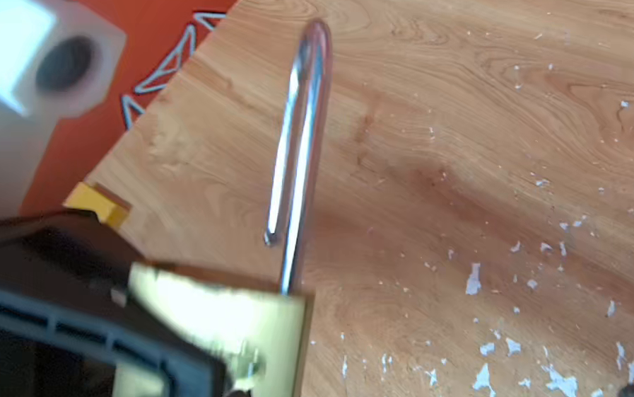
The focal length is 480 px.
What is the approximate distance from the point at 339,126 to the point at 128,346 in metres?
0.296

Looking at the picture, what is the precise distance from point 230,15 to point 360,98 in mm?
286

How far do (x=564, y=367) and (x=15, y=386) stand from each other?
9.11 inches

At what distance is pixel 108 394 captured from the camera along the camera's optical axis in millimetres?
185

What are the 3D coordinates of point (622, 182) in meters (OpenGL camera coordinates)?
(0.186, 0.007, -0.258)

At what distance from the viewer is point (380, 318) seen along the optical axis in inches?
12.80

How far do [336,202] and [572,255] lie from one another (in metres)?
0.189

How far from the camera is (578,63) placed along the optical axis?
1.012ft

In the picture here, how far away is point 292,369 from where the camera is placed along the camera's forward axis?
155mm

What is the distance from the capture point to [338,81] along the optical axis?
0.456 meters

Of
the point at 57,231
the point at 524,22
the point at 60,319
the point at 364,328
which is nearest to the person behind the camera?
the point at 60,319

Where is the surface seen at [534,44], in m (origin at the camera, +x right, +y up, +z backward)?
(0.170, 0.113, -0.337)

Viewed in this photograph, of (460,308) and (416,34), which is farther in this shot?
(416,34)

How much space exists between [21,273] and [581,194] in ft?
0.881

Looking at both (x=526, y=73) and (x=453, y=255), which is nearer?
(x=453, y=255)

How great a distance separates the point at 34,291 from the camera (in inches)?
6.26

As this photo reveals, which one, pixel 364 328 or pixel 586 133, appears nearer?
pixel 586 133

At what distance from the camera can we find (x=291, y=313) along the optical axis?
5.94 inches

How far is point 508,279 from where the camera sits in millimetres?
281

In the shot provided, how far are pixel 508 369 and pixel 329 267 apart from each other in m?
0.151

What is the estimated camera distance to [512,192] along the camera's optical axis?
11.89 inches

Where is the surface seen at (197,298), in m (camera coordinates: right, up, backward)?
(-0.033, -0.026, -0.157)

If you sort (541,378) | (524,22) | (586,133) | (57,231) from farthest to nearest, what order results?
(524,22)
(586,133)
(541,378)
(57,231)
